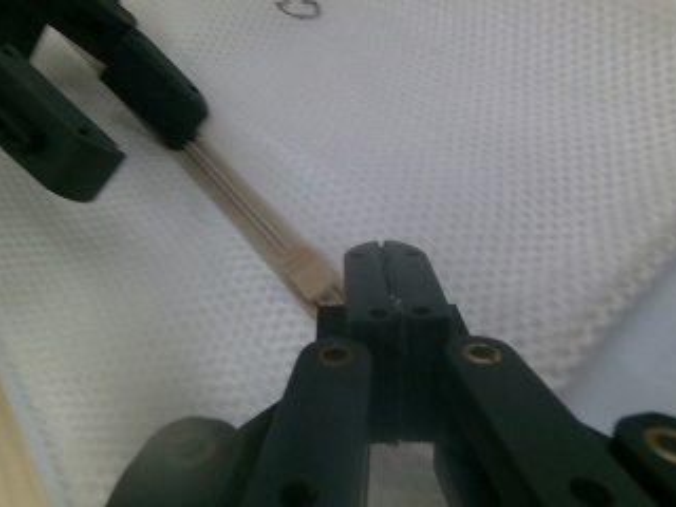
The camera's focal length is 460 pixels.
Measured from the camera, the closer of the spot at (603, 417) and the spot at (81, 172) is the spot at (603, 417).
Looking at the spot at (374, 307) and the spot at (208, 385), the one further back is the spot at (208, 385).
The z-distance from the camera to the spot at (96, 269) is 16 centimeters.
Between the spot at (341, 343) and the spot at (267, 45), the greater distance from the camera belongs to the spot at (267, 45).
